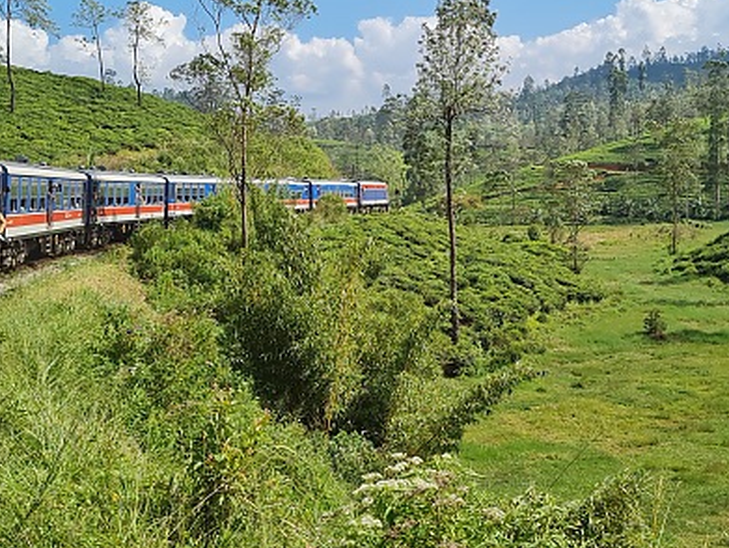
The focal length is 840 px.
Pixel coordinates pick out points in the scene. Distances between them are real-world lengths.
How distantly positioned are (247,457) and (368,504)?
13.2 ft

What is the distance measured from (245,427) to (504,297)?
2348 cm

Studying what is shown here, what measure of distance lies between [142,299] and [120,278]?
79.0 inches

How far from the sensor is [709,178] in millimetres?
70098

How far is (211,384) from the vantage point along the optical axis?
12.5 m

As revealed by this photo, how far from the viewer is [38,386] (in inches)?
420

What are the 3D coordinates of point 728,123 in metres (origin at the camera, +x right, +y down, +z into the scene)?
(31.50, -13.00, 69.66)

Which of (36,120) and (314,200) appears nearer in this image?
(314,200)

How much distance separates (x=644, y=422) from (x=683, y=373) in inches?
213

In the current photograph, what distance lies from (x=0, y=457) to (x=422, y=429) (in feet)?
23.7

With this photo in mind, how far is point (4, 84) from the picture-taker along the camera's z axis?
7000 cm

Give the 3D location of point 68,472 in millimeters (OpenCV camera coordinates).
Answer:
(-2617, 1758, 7886)

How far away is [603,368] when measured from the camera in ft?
83.0

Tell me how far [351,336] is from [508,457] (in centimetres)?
526

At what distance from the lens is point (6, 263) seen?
2404cm

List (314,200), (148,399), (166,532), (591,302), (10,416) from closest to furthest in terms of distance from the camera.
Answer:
(166,532) → (10,416) → (148,399) → (591,302) → (314,200)

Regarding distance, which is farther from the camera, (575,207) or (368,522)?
(575,207)

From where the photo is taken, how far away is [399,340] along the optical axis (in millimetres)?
13987

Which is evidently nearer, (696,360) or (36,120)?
(696,360)

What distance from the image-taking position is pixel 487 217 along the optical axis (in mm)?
70487

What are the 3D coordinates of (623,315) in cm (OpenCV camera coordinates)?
(1058, 169, 3348)

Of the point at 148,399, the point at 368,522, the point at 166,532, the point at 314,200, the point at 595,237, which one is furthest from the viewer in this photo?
the point at 595,237

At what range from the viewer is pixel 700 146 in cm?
7466
